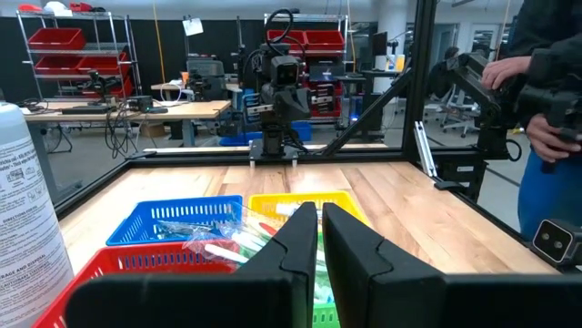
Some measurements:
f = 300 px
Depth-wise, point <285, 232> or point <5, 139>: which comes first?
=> point <285, 232>
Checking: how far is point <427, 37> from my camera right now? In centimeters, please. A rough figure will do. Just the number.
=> 69
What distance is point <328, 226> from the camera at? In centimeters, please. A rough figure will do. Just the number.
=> 9
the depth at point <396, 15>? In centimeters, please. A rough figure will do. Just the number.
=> 349
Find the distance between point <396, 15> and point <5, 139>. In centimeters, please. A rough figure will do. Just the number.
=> 399
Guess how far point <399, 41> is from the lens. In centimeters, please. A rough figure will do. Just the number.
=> 346
